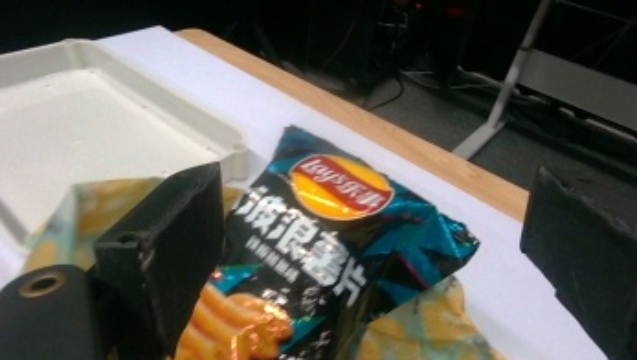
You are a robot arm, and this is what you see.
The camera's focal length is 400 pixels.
1. distance camera the chip bag near (331, 252)
I need it in inches.
8.5
2. I want to know how far the chip bag near (331, 252) is from the point at (437, 195). I need it in inches.
9.5
3. Can you tell how far the point at (105, 10) is from the camera? I need it in inches.
50.6
4. Is it the point at (538, 22) or the point at (437, 195) that's closer to the camera?
point at (437, 195)
5. Which is nearer in depth, the point at (441, 351) or the point at (603, 359)?
point at (441, 351)
6. How far into the scene is the point at (13, 149), counting from the camera? I need it in inches.
16.0
7. Camera-to-point at (502, 76) range? I need it in inches.
76.0
